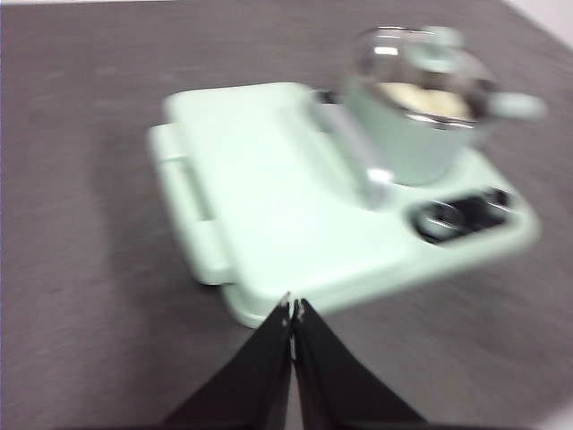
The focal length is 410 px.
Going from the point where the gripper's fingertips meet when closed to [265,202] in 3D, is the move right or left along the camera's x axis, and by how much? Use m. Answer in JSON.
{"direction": "left", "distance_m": 0.025}

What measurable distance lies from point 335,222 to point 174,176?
0.503 feet

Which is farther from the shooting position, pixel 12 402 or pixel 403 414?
pixel 12 402

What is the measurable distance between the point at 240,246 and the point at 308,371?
232 millimetres

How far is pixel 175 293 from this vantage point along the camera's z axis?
382 millimetres

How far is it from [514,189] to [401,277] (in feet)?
0.974

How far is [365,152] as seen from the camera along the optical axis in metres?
0.360

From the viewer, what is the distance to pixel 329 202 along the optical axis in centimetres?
36.2

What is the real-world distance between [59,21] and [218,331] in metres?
0.545

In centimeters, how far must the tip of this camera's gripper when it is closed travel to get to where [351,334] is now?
28.2

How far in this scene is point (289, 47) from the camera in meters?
0.683

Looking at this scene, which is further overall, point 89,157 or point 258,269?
point 89,157

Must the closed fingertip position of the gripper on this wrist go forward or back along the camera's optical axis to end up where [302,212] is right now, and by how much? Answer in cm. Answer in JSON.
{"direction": "forward", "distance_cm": 22.7}

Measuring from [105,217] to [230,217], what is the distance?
164 millimetres

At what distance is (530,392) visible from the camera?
0.383 meters

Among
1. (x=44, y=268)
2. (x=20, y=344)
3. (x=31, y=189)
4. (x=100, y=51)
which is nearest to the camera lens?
(x=20, y=344)

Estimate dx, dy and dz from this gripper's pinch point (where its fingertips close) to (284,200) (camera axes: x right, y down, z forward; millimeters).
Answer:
(-9, -43, 233)

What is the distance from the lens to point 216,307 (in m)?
0.380

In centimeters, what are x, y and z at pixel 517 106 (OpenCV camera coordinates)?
(26.2, -12.7, 47.6)

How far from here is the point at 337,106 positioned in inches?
15.37

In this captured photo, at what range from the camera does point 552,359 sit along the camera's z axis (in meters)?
0.409

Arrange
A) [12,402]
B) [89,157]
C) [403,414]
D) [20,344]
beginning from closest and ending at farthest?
[403,414], [12,402], [20,344], [89,157]

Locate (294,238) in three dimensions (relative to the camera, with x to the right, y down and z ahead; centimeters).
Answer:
(0.1, 1.9, 33.2)

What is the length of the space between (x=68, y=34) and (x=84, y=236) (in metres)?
0.364

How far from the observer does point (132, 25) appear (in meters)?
0.638

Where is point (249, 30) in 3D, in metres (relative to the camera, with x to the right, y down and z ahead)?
(-0.075, -0.316, 0.694)

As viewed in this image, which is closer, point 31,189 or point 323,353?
point 323,353
